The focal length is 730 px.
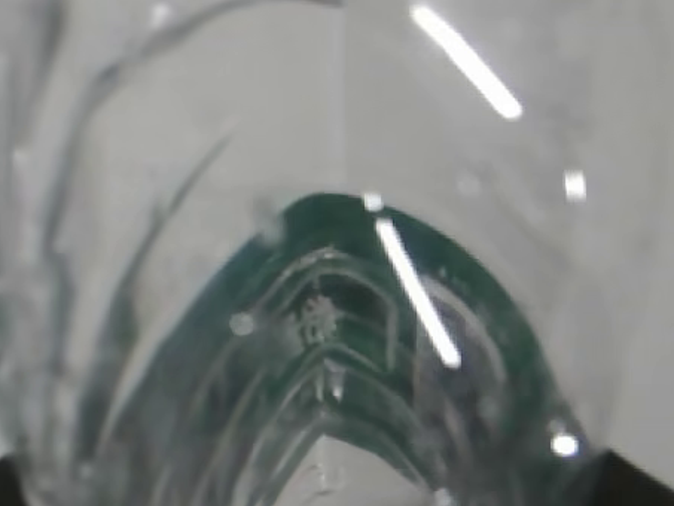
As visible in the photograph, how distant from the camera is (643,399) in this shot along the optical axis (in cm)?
38.8

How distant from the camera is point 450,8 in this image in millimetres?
358

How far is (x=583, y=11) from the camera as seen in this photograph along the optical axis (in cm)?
36.0

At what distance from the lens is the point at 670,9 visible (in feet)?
1.181

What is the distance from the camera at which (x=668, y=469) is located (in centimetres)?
38.8
